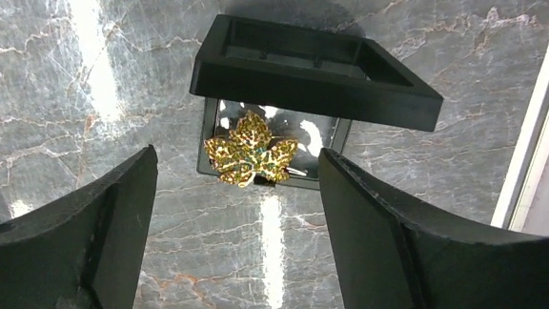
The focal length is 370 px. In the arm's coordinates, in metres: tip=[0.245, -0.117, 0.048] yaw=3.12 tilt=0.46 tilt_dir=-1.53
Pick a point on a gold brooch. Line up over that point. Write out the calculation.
Gold brooch: at (240, 158)
Where the gripper would land: (239, 126)
Offset right in the picture ≈ 0.000 m
Offset up in the picture ≈ -0.016 m
Picture right, in the arm's axes = (cos(yaw), sin(yaw)) = (cos(3.12), sin(3.12)) = (-1.000, 0.022)
Picture up, in the arm's axes = (-sin(yaw), cos(yaw)) = (-0.022, -1.000)
Move = offset right × picture right + offset up × picture up = 0.000 × (-1.000, 0.022) + (-0.016) × (-0.022, -1.000) = (0.000, 0.016) m
New position = tip + move = (0.245, -0.117) + (0.000, 0.016) = (0.245, -0.101) m
Distance to move = √(0.000² + 0.016²) = 0.016 m
Lined up before moving (within 0.02 m)? 0.016 < 0.02, so yes
